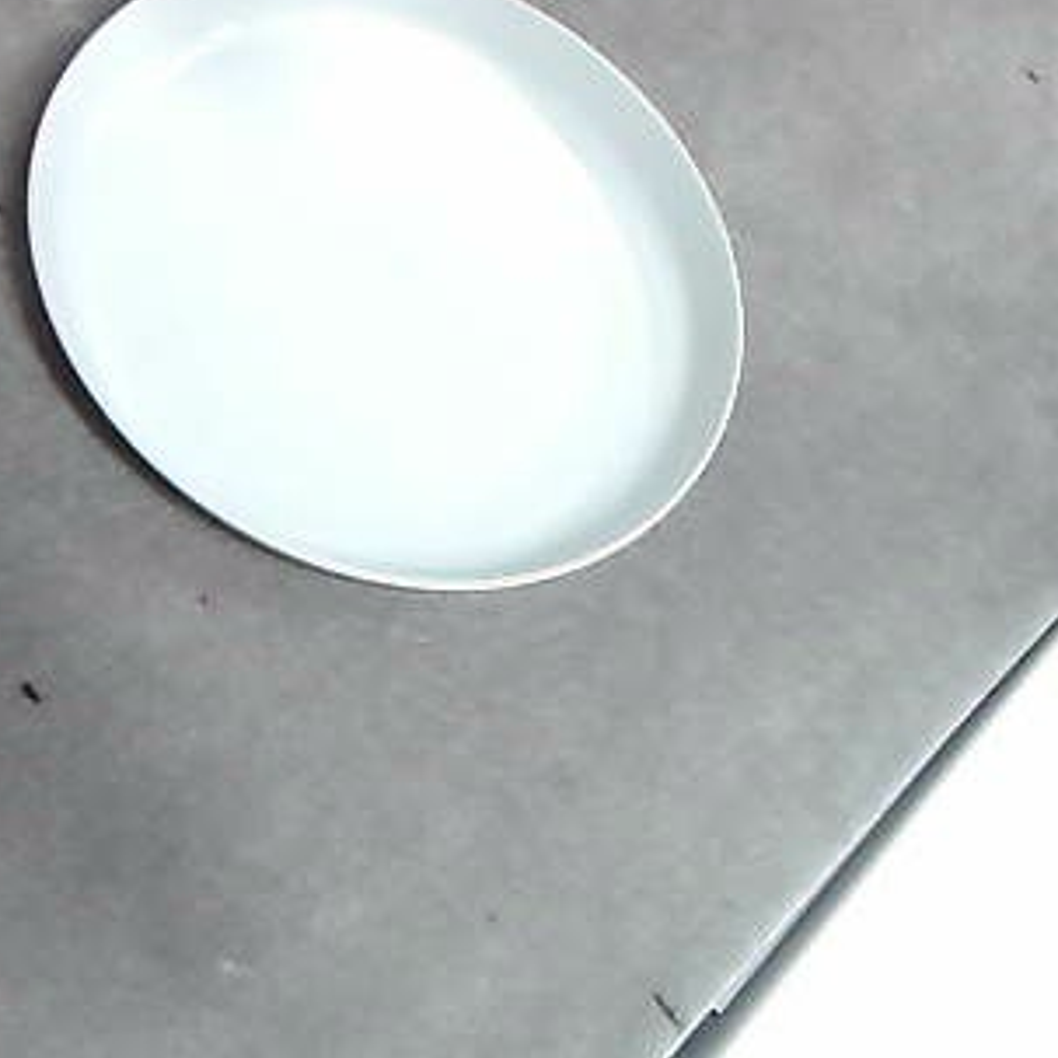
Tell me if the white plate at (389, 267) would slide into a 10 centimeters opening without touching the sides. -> Nope
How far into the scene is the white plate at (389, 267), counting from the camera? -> About 0.416 meters from the camera.
